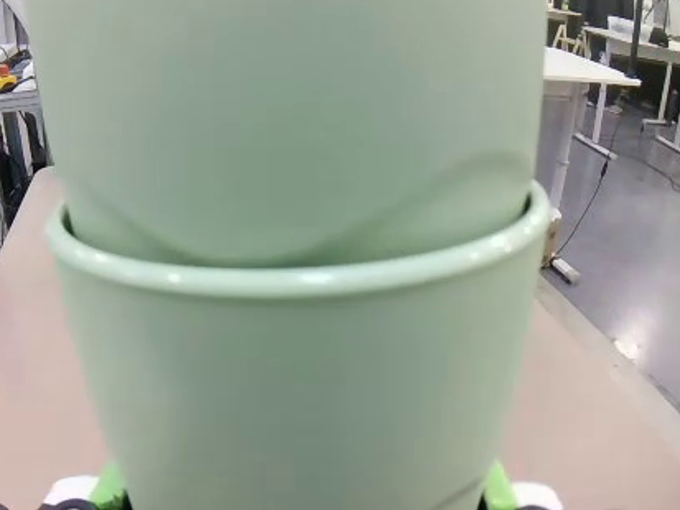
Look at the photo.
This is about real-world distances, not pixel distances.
d(the spot at pixel x=267, y=254, the spot at pixel x=297, y=311):
0.007 meters.
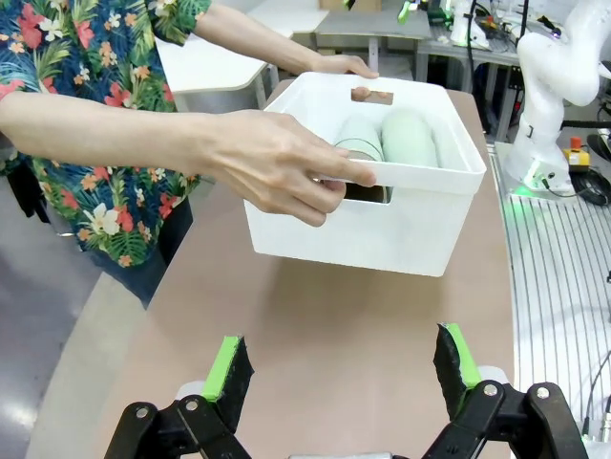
d(the spot at pixel x=180, y=381, the spot at pixel x=516, y=229):
0.804 meters.
